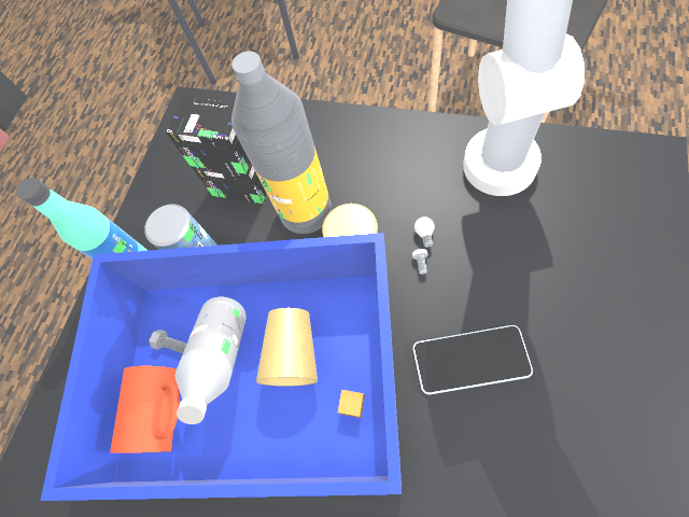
Input: What's the distance from my viewpoint to the cube at (351, 403), in centimetres?
Output: 58.7 centimeters
Input: depth of the bolt at (166, 341)
Measure in centimetres.
Output: 66.2 centimeters
Input: What's the distance from my viewpoint to the box at (214, 149), in centimetres?
Output: 63.5 centimeters
Input: how far is the box at (214, 149) from the bolt at (166, 341) in real life
Measure in centimetres.
Output: 28.9 centimeters
Input: What's the depth of the mug at (145, 410) in this frame, in centimetres?
Output: 57.5 centimeters
Input: What's the range from the camera to pixel (377, 321), in centimetres?
Output: 65.6 centimeters
Input: Depth of pixel (137, 281) minus depth of pixel (401, 448), in centimetres?
Output: 9.7 centimeters
Input: checking depth order, pixel (557, 214) or pixel (594, 493) nearer the camera?
Output: pixel (594, 493)
